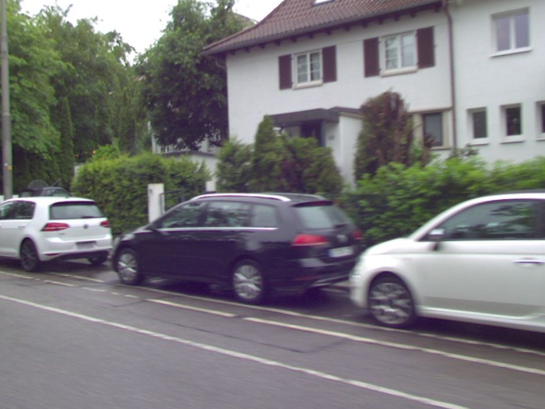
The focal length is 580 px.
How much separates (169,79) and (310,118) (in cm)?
1160

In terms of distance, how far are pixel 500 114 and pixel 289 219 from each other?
13.0 metres

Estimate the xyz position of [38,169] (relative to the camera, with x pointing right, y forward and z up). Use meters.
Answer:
(-11.09, 27.06, 1.61)

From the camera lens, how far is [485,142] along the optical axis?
18.7 metres

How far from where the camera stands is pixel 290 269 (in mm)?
7493

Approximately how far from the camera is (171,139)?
30645mm

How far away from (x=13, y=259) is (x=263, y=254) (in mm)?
6284

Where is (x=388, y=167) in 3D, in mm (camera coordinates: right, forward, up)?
(2605, 13250, 798)

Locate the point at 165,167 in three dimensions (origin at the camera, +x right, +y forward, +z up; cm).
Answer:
(-294, 1584, 97)

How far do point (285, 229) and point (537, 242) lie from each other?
9.99ft

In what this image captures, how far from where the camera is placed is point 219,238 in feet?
26.8

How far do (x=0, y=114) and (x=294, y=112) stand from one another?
12571 mm

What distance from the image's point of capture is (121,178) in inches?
625

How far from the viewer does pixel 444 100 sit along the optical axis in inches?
756

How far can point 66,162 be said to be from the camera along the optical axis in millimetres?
28569

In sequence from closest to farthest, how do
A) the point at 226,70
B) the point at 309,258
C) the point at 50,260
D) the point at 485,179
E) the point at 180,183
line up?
the point at 309,258 → the point at 485,179 → the point at 50,260 → the point at 180,183 → the point at 226,70

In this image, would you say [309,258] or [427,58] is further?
[427,58]

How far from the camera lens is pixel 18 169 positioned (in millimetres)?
26309

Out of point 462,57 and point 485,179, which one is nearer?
point 485,179

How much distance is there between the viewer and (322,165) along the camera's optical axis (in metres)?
13.1

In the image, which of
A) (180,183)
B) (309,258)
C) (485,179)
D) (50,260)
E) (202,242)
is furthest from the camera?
(180,183)

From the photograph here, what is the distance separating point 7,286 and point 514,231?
31.6 feet

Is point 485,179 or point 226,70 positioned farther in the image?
point 226,70
